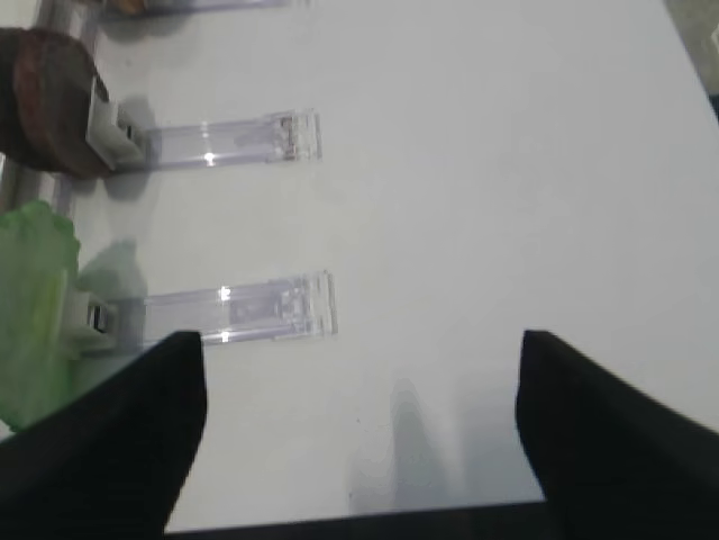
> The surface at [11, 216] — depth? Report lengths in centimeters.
26.1 cm
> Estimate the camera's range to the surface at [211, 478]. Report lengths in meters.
0.291 m
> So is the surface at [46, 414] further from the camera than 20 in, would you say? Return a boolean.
false
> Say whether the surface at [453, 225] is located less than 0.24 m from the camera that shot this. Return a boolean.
false
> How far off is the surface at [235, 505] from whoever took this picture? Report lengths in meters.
0.286 m
